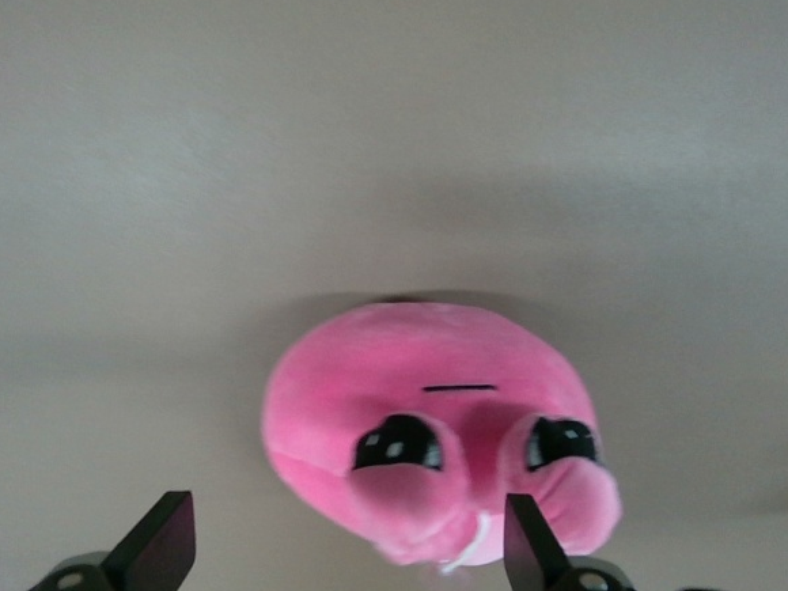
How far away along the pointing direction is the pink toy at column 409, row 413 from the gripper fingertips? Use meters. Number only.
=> 0.061
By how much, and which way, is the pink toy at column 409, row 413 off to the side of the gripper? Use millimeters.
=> right: 22
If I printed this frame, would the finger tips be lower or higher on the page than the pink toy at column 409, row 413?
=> lower
